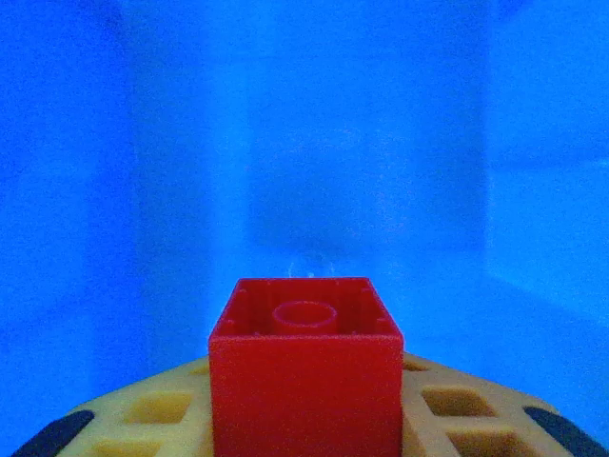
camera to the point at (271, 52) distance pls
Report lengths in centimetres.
13.0 cm
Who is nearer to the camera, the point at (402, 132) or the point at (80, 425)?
the point at (80, 425)
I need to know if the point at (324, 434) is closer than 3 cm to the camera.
no
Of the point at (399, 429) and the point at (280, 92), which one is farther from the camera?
the point at (280, 92)
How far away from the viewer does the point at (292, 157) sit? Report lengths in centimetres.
13.4 cm
